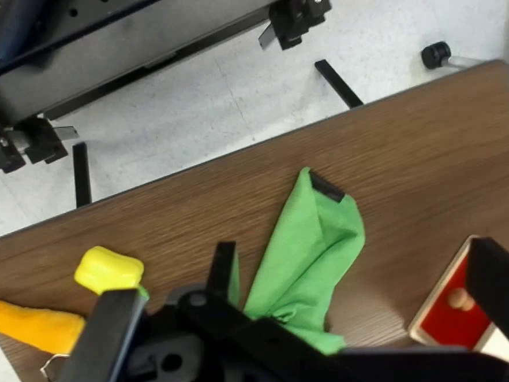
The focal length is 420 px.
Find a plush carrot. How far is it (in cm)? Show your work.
Location: (48, 328)
Edge pixels: (24, 342), (30, 308)
Apparent size = √((30 - 24)² + (342 - 308)²) = 35 px
Actual size ≈ 3.2 cm
Distance = focal length × actual size / apparent size = 420 × 3.2 / 35 = 38.4 cm
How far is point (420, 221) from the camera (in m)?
0.482
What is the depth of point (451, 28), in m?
1.114
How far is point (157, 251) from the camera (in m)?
0.436
